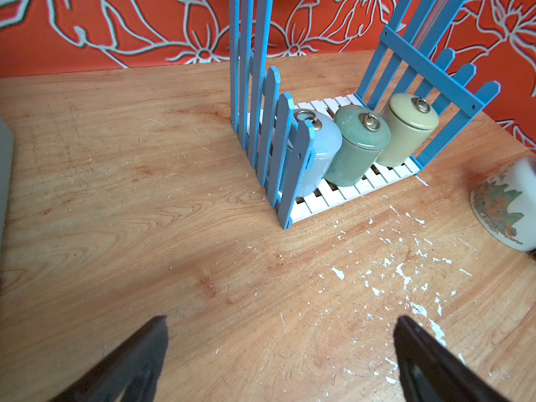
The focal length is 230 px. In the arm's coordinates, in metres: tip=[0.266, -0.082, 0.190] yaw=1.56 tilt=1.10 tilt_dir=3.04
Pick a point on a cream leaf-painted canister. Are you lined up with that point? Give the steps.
Cream leaf-painted canister: pixel (530, 208)
Going straight down, the gripper lands at: (248, 352)
Gap right in the image ≈ 0.395 m
Gap up in the image ≈ 0.168 m
Image right, in the arm's axes = (cos(yaw), sin(yaw)) = (cos(1.56), sin(1.56)) = (0.011, 1.000)
Image up, in the arm's axes = (-sin(yaw), cos(yaw)) = (-1.000, 0.011)
Move = gap right * image right + gap up * image up = 0.395 * (0.011, 1.000) + 0.168 * (-1.000, 0.011) = (-0.164, 0.397) m
Goal = tip + move = (0.266, -0.082) + (-0.164, 0.397) = (0.102, 0.315) m
Distance to move = sqrt((-0.164)^2 + 0.397^2) = 0.430 m
Lined up (within 0.02 m)? 0.430 >= 0.02, so no
